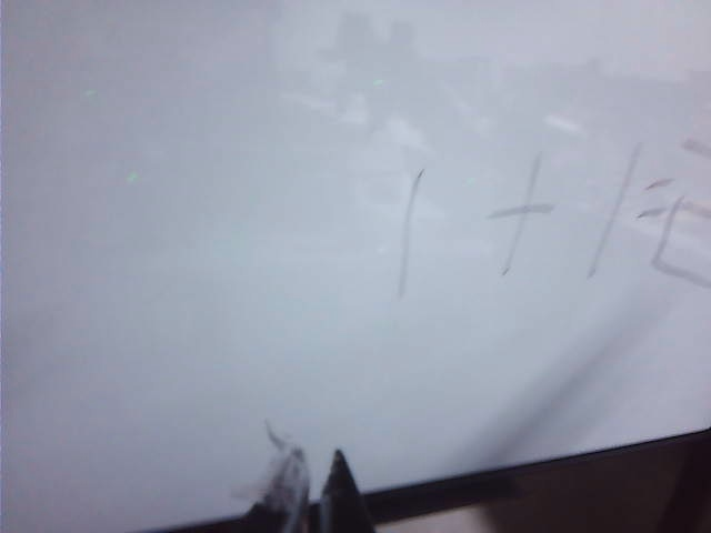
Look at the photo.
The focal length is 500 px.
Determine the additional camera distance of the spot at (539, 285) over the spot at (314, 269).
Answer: Close to 8.3 cm.
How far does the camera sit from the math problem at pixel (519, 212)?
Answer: It's 42.5 cm away.
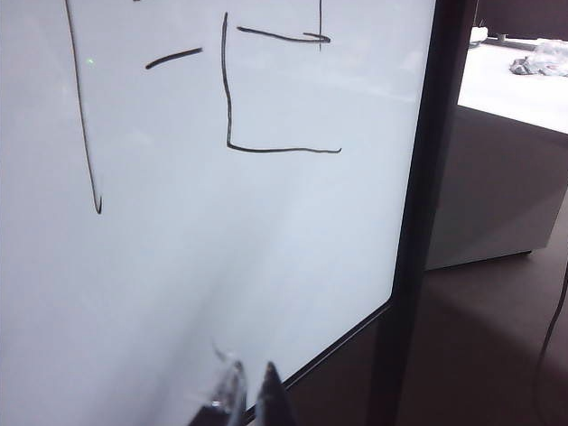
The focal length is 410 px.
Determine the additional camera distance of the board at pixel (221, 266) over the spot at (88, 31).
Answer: Close to 10.2 cm.
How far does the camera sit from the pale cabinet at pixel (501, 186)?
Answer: It's 136.5 cm away.
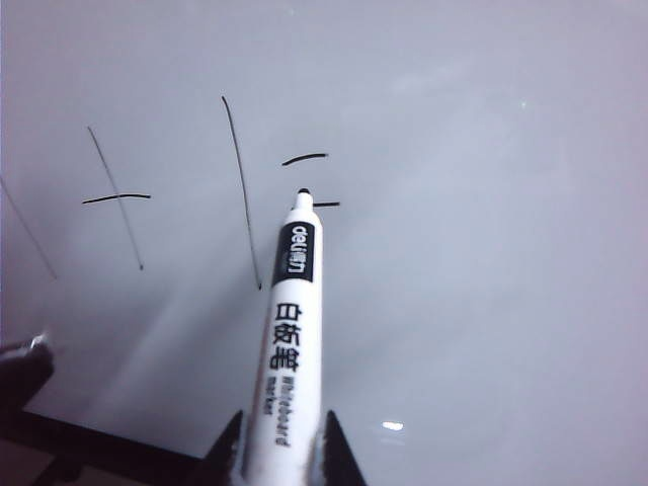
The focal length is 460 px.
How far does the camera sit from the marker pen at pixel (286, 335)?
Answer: It's 11.0 cm away.
